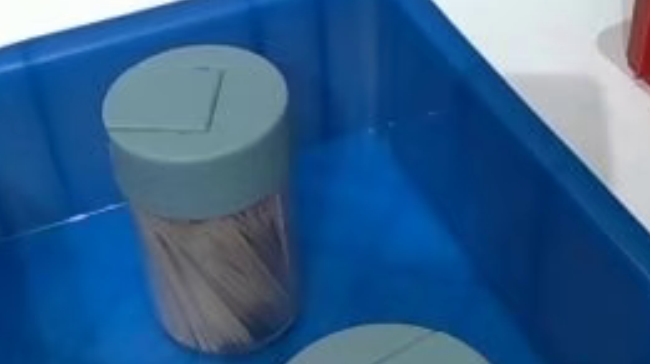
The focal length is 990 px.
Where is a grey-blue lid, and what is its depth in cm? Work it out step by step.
Pixel: (197, 115)
Endpoints: (111, 137), (288, 127)
Size in the image = sqrt((288 - 111)^2 + (137 - 127)^2) = 177 px
Physical size ≈ 4.3 cm
Depth = focal length * physical size / size in the image = 990 * 4.3 / 177 = 24.1 cm
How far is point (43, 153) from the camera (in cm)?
31.0
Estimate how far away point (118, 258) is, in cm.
31.4
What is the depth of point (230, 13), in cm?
31.0
